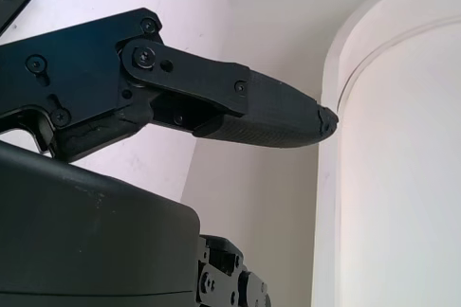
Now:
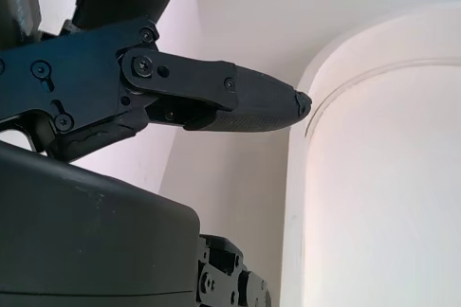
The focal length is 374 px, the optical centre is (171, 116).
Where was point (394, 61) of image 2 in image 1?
[434, 18]
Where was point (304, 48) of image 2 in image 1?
[337, 14]
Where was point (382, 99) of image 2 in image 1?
[421, 58]
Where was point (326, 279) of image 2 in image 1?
[365, 238]
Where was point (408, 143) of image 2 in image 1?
[450, 101]
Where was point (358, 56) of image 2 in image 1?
[393, 16]
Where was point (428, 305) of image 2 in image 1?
out of view
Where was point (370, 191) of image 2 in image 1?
[409, 152]
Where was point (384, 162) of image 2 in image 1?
[424, 122]
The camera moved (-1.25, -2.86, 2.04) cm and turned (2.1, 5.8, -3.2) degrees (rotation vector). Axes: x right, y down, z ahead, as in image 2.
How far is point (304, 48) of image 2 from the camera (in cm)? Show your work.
Same point in image 1: (337, 14)
Lens distortion: small
With the camera's turn undone = (337, 14) rotated by (-2.1, -5.8, 3.2) degrees = (297, 40)
Parallax in y = 40 − 48 = -8 px, too small to triangulate
Depth by eye ≈ 104.3 cm
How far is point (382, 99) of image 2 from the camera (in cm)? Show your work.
Same point in image 1: (421, 58)
Lens distortion: small
With the camera's turn undone = (421, 58) rotated by (-2.1, -5.8, 3.2) degrees = (371, 87)
Parallax in y = 87 − 99 = -12 px
Pixels from centre = 87 − 116 = -29 px
Depth = (focal length × move down − pixels from centre × move ahead) ÷ parallax = (374 × (-2.86) − (-29) × 2.04) ÷ (-12) = (-1069.64 − (-59.16)) ÷ (-12) = -1010.48 ÷ (-12) = 84.2 cm
